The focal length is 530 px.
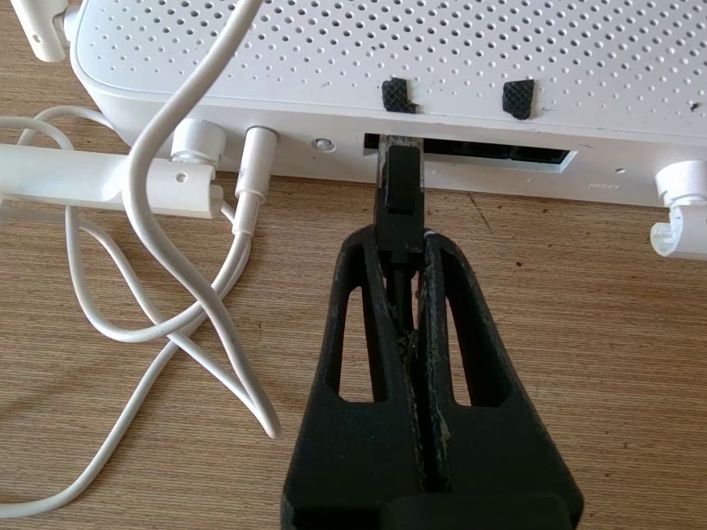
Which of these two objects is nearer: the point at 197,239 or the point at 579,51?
the point at 579,51

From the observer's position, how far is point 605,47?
0.420 feet

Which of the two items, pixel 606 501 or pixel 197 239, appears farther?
pixel 197 239

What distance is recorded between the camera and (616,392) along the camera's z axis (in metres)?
0.14

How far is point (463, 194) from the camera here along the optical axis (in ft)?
0.51

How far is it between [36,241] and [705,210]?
0.589ft

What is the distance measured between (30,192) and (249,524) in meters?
0.10

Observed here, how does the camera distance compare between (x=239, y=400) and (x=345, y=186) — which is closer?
(x=239, y=400)

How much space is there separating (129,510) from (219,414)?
0.03 metres

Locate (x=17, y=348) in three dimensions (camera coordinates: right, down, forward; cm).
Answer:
(-9.2, 2.3, 14.1)

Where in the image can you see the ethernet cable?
(400,191)

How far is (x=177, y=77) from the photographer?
0.13 m

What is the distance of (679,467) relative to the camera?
0.13m

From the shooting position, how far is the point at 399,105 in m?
0.12

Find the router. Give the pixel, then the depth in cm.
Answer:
[449, 42], 12.9 cm

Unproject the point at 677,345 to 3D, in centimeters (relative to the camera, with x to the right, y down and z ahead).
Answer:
(8.9, 2.2, 14.1)

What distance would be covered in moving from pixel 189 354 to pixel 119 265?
3.3cm

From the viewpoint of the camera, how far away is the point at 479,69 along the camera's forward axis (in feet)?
0.42

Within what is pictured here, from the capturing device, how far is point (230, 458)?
13.0 centimetres
